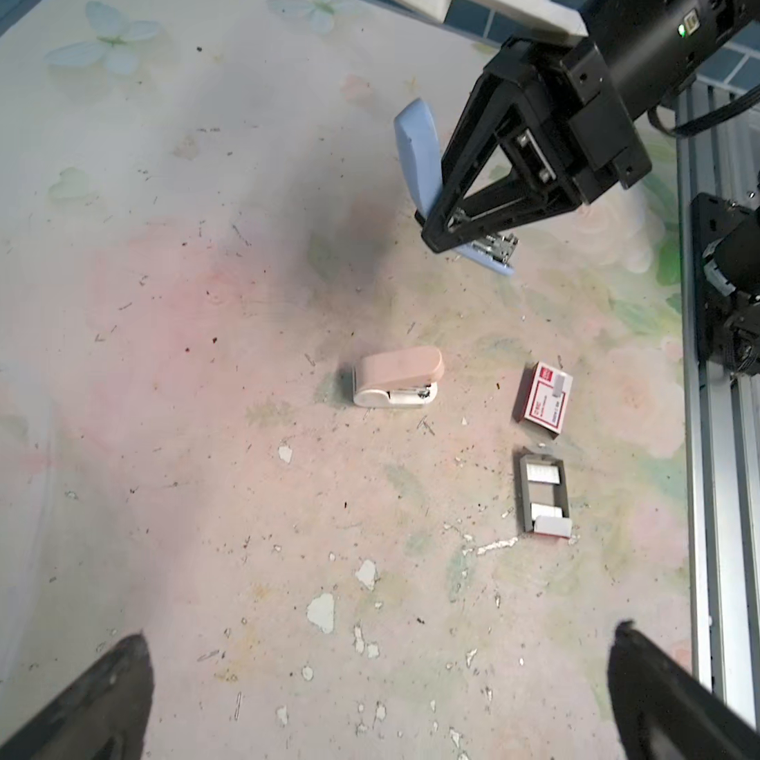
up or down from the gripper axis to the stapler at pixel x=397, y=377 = down
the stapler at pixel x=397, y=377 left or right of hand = right
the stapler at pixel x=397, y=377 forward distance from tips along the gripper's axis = 227mm
